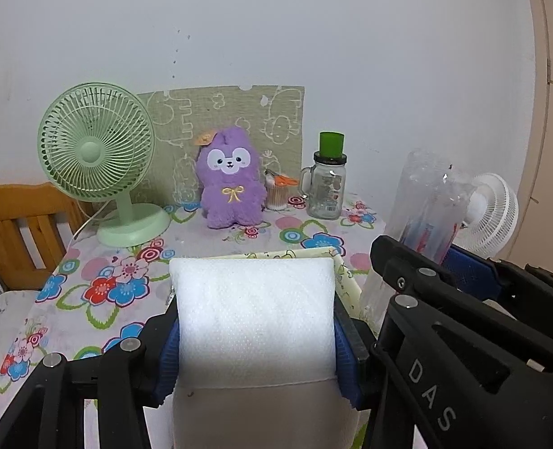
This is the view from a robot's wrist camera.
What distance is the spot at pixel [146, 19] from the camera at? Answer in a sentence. Seen from the camera, the spot at pixel [146, 19] lies at a depth of 43.9 cm.
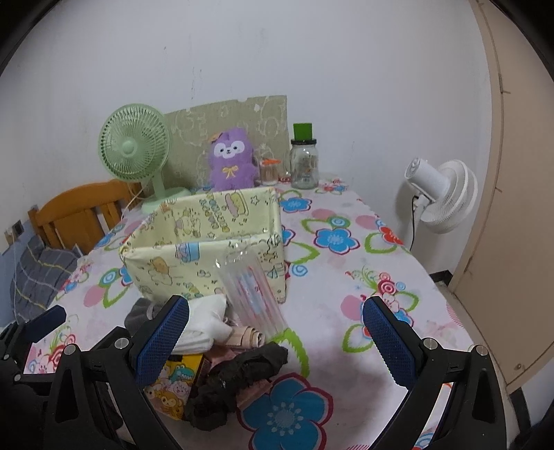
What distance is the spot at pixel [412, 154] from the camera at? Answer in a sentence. Seen from the camera, the spot at pixel [412, 154] lies at a depth of 67.3 cm.
